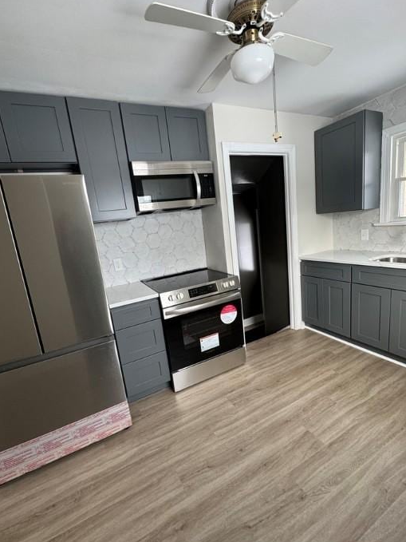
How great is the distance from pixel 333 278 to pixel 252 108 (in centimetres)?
188

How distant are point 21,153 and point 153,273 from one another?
1.39m

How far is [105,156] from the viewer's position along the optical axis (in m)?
1.93

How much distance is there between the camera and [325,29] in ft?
4.59

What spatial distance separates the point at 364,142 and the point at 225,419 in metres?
2.72

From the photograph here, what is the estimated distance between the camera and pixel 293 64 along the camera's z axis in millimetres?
1685

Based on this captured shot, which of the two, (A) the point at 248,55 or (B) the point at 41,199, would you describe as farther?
(B) the point at 41,199

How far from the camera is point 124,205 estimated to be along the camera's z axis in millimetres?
2039

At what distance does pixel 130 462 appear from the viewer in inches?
60.5

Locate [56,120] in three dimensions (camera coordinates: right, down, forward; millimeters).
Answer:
(-1060, -1086, 1756)

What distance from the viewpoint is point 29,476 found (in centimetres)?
154

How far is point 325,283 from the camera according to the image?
259 cm

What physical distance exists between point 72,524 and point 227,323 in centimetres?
157

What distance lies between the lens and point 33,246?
1.40m

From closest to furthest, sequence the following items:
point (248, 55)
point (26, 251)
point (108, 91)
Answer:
point (248, 55), point (26, 251), point (108, 91)

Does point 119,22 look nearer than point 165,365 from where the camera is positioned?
Yes

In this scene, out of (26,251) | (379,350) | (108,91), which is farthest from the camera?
(379,350)

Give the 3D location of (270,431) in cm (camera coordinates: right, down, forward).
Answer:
(45, 108, 163)

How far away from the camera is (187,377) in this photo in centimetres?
212

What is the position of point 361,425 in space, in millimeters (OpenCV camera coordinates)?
(1037, 1013, 1583)

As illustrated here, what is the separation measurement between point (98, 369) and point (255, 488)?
118 cm

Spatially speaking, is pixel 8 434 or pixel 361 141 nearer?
pixel 8 434

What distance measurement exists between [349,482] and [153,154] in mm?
2559
